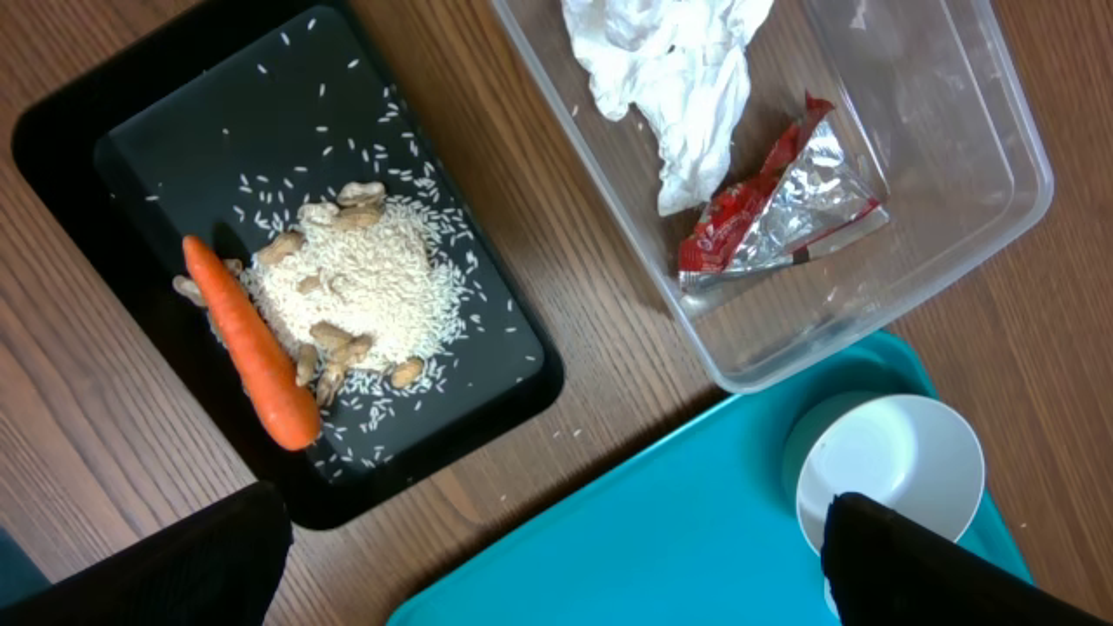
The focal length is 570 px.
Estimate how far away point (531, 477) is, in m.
0.38
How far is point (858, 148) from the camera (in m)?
0.34
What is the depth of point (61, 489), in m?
0.35
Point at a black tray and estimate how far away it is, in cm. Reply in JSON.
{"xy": [487, 376], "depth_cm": 35.8}
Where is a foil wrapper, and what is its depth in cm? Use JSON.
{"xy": [776, 199], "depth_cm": 30.7}
